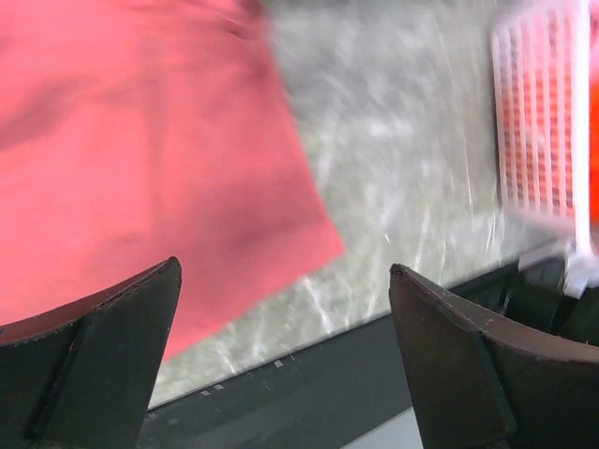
### how far the white lattice basket at (x=543, y=112) from the surface at (x=376, y=335)
A rough figure will do. Say it as you would aloud.
twenty-five centimetres

### i need the depth for the brick-red t-shirt at (x=140, y=168)
A rough figure will do. Say it as you would aloud.
twenty-five centimetres

### What distance is the surface at (x=531, y=172) from the camera at? A rough figure will do. Say it as you would aloud.
thirty-five centimetres

### Give me the range from the camera to the white lattice basket at (x=543, y=112). A rough figure will do. Say it as you would aloud.
thirty-two centimetres

### Report the depth value at the surface at (x=309, y=154). A rough figure will do. Say it as you would aloud.
thirty centimetres

